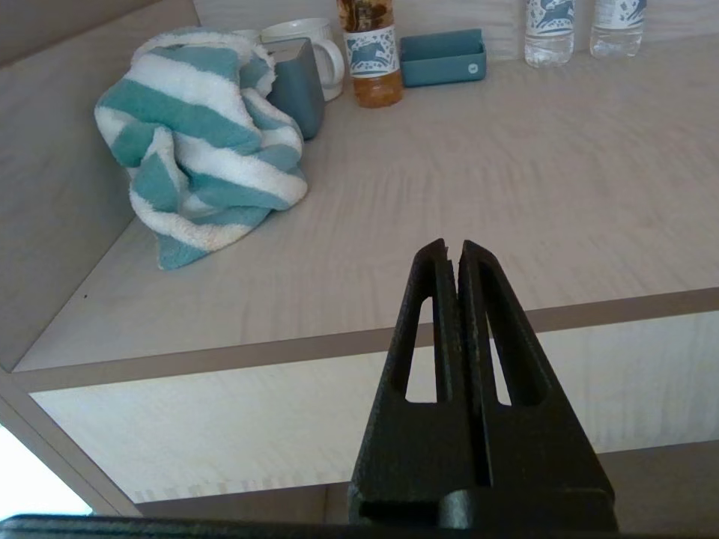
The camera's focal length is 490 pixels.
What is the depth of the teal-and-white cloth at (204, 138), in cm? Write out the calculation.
Real size ≈ 18.6 cm
Opposite edges: (160, 35), (245, 234)
Apparent size = √((245 − 160)² + (234 − 35)²) = 216 px
Depth = focal length × real size / apparent size = 490 × 18.6 / 216 = 42.2 cm
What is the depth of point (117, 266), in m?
0.391
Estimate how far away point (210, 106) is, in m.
0.391
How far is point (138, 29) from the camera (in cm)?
50.1
